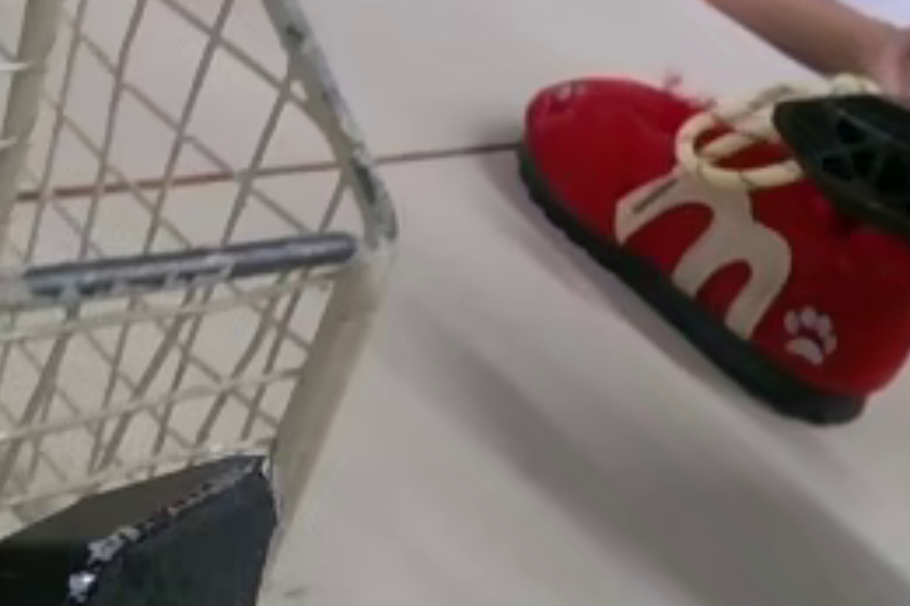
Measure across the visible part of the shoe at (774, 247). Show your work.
Real size ~ 12.5 cm
Edges: (586, 82), (904, 361)
Apparent size = sqrt((904 - 586)**2 + (361 - 82)**2) = 423 px
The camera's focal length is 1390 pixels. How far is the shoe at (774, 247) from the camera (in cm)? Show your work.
Distance from the camera = focal length * real size / apparent size = 1390 * 12.5 / 423 = 41.1 cm
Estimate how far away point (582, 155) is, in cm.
39.9
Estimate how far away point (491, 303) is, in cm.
36.1
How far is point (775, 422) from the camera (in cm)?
37.9
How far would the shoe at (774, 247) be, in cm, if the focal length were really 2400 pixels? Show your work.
Distance from the camera = focal length * real size / apparent size = 2400 * 12.5 / 423 = 70.9 cm
